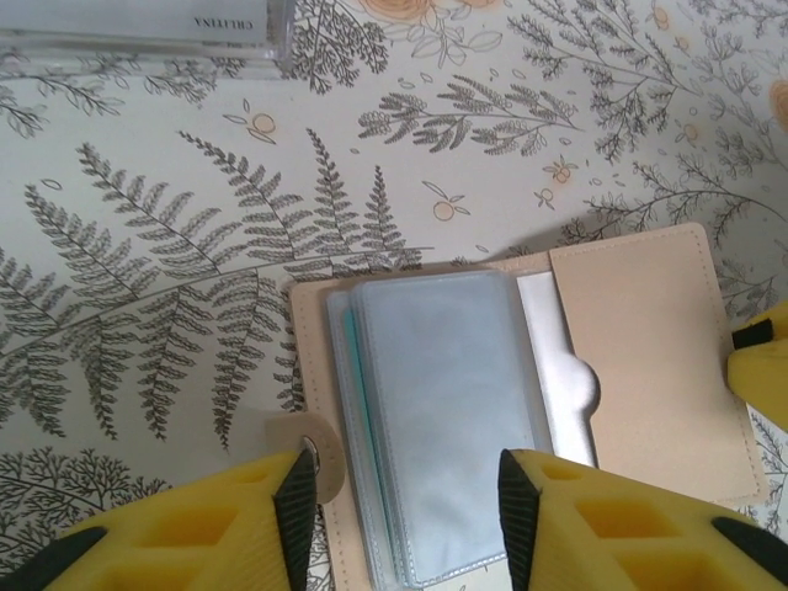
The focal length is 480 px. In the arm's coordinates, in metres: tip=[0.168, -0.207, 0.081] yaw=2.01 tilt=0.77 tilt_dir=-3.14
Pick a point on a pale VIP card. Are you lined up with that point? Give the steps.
Pale VIP card: at (228, 21)
Spot straight below the gripper: (332, 450)
Offset right in the picture ≈ -0.040 m
Offset up in the picture ≈ 0.137 m
Picture right, in the arm's axes = (cos(yaw), sin(yaw)) = (cos(2.01), sin(2.01)) = (-0.425, 0.905)
Picture up, in the arm's axes = (-sin(yaw), cos(yaw)) = (-0.905, -0.425)
Move = offset right × picture right + offset up × picture up = -0.040 × (-0.425, 0.905) + 0.137 × (-0.905, -0.425) = (-0.107, -0.094) m
New position = tip + move = (0.168, -0.207) + (-0.107, -0.094) = (0.061, -0.301) m
Distance to move = √((-0.107)² + (-0.094)²) = 0.142 m
Lined up (within 0.02 m)? 0.142 ≥ 0.02, so no
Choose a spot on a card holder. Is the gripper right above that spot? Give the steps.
Card holder: at (445, 376)
Spot straight below the gripper: (332, 450)
Offset right in the picture ≈ 0.039 m
Offset up in the picture ≈ 0.024 m
Picture right, in the arm's axes = (cos(yaw), sin(yaw)) = (cos(2.01), sin(2.01)) = (-0.425, 0.905)
Picture up, in the arm's axes = (-sin(yaw), cos(yaw)) = (-0.905, -0.425)
Move = offset right × picture right + offset up × picture up = 0.039 × (-0.425, 0.905) + 0.024 × (-0.905, -0.425) = (-0.038, 0.025) m
New position = tip + move = (0.168, -0.207) + (-0.038, 0.025) = (0.130, -0.182) m
Distance to move = √((-0.038)² + 0.025²) = 0.045 m
Lined up (within 0.02 m)? 0.045 ≥ 0.02, so no
